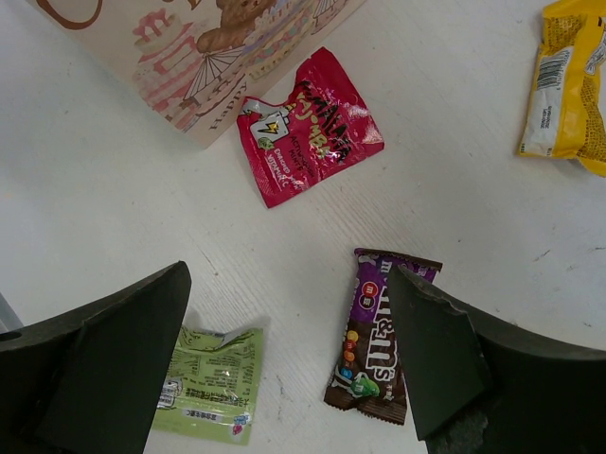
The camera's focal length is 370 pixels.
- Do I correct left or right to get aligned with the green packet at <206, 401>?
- Left.
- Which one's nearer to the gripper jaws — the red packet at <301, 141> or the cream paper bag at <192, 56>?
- The cream paper bag.
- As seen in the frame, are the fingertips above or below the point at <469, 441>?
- Above.
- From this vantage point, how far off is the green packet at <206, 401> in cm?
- 28.9 centimetres.
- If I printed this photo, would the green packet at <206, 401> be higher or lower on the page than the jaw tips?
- Lower.
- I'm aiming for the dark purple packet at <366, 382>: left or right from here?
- Right.
